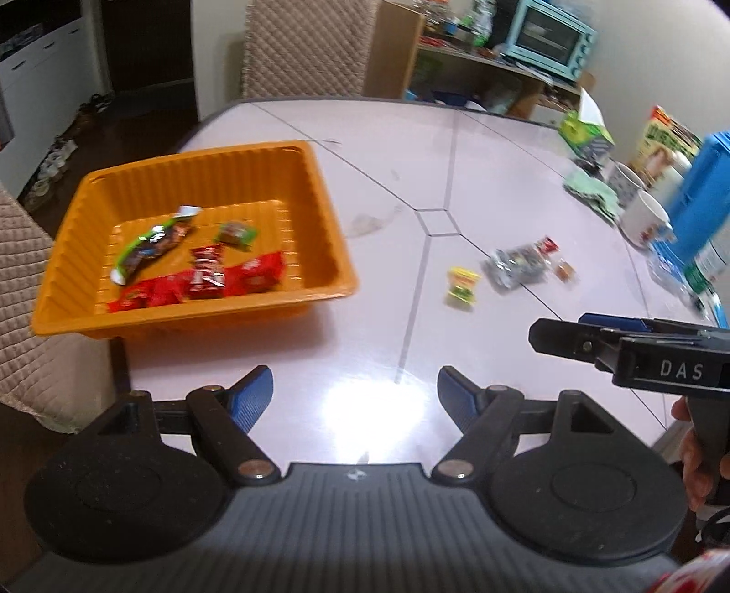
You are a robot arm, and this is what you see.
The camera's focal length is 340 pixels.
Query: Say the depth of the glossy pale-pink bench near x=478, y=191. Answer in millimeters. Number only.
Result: 468
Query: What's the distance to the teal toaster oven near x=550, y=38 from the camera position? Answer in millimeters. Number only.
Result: 952
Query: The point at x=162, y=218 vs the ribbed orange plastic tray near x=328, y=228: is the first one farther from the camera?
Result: yep
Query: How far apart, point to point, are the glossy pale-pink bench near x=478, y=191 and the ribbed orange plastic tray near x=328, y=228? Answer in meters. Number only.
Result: 0.293
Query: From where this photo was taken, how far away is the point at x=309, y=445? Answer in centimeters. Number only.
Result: 23.8
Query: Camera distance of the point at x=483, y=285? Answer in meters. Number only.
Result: 0.358
